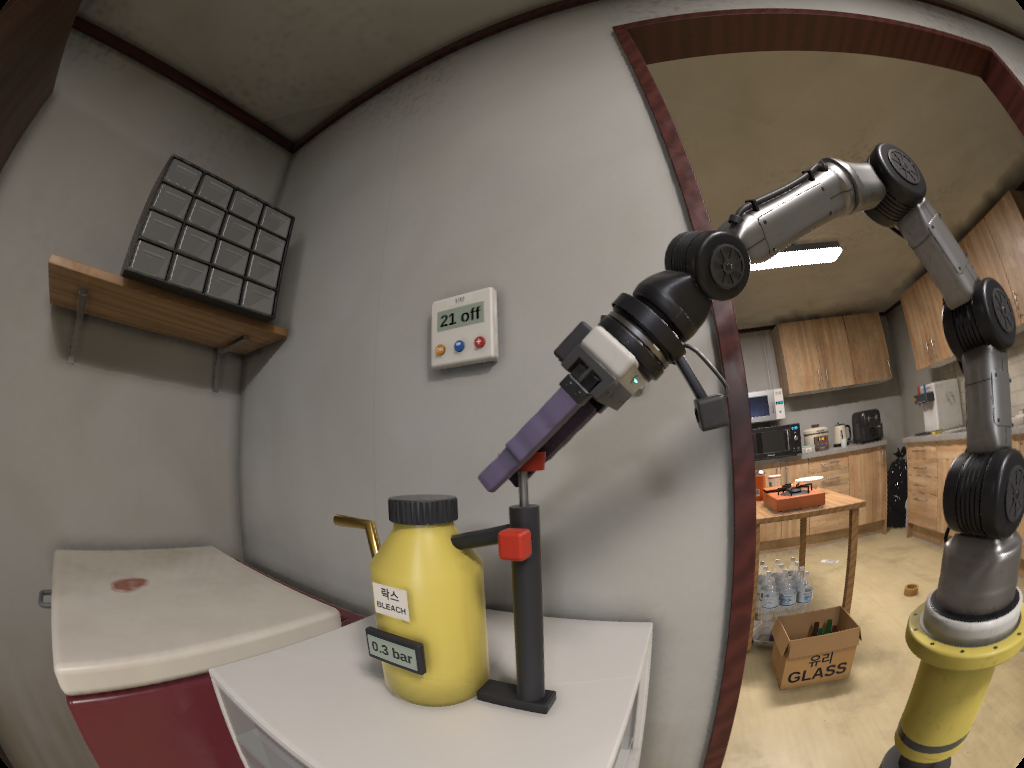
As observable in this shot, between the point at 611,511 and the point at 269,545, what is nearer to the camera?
the point at 611,511

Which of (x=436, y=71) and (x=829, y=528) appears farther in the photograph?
(x=829, y=528)

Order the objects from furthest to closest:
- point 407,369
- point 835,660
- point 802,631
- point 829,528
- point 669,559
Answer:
1. point 829,528
2. point 802,631
3. point 835,660
4. point 407,369
5. point 669,559

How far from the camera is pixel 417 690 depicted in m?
0.260

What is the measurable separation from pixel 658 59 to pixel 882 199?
0.743 m

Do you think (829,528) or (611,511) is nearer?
(611,511)

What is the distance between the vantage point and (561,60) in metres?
0.650

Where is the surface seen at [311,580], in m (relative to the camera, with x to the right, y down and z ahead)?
(-0.459, 0.450, 0.711)

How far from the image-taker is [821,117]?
0.906m

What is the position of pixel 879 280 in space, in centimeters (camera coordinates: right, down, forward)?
(324.5, -91.4, 216.9)

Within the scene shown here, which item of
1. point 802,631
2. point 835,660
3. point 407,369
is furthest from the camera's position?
point 802,631

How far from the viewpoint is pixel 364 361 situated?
72.0 centimetres

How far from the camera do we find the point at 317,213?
0.923 meters

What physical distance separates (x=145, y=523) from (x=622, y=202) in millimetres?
1286

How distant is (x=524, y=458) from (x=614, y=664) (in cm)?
27.5

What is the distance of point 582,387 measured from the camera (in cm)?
26.5

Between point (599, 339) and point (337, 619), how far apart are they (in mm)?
599

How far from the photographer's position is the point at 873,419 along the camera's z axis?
2.414m

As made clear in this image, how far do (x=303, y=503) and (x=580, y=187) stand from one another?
0.858 metres

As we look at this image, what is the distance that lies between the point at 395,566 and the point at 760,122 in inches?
70.16

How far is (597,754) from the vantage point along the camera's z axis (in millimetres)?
186

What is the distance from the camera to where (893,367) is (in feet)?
8.984

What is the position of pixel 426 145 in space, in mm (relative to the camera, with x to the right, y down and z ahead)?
(-202, -565, 768)
